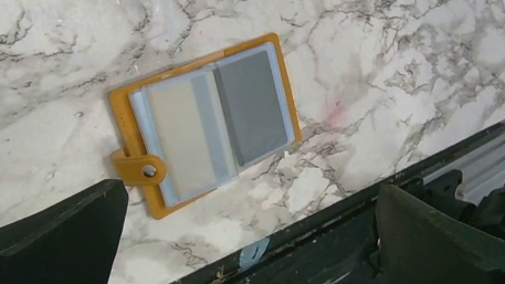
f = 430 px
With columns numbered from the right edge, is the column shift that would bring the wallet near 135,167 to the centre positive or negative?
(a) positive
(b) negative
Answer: b
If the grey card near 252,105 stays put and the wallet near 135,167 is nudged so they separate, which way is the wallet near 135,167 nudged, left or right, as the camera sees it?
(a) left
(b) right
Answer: a
